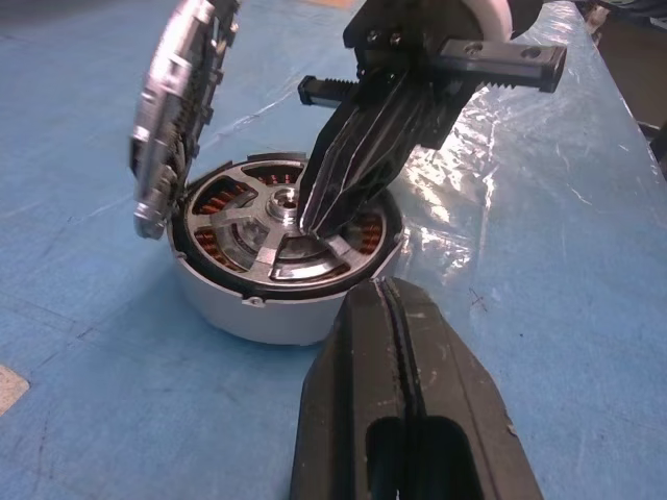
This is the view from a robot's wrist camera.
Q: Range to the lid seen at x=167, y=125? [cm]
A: 10.8
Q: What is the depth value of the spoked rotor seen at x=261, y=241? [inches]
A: 5.7
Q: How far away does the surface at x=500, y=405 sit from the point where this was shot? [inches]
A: 2.5
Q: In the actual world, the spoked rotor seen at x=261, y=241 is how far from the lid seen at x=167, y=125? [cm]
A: 5.2
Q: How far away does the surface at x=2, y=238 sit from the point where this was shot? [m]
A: 0.185
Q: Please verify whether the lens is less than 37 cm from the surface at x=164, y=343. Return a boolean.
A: True
